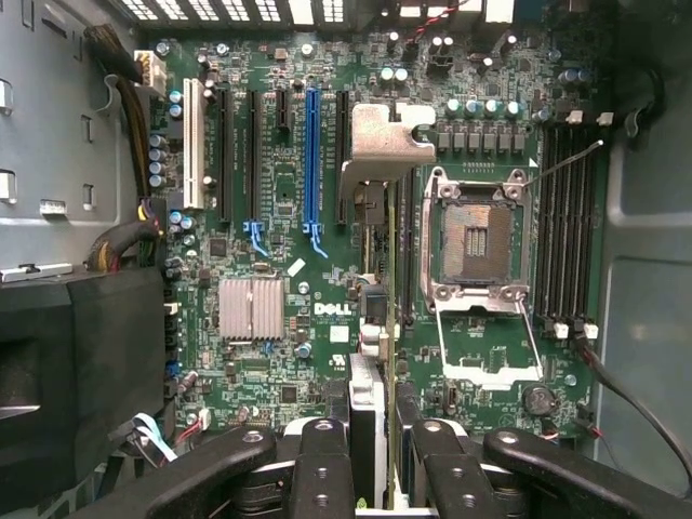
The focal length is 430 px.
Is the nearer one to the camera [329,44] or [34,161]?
[34,161]

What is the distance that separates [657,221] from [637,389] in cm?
10.6

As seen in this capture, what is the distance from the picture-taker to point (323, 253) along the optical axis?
0.290m

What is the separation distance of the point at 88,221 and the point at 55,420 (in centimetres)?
11.1

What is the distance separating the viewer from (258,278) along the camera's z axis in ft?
0.996

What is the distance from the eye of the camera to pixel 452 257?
0.300 metres

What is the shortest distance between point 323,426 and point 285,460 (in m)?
0.016

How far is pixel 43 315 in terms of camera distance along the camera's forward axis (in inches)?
7.11

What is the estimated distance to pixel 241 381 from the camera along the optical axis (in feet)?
1.016

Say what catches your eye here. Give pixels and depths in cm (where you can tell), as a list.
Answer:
- gpu (371,380)
- processor socket (476,243): 29.9 cm

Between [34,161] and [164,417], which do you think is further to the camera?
[164,417]

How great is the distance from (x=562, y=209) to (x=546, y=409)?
0.472 feet

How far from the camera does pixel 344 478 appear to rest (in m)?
0.084

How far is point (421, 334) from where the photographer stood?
1.004ft

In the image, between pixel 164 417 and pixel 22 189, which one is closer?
pixel 22 189

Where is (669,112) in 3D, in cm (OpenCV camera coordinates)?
(19.2, -9.0, 24.9)

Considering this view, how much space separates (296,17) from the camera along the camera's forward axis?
276 mm

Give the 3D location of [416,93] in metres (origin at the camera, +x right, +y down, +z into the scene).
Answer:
(0.050, -0.119, 0.293)
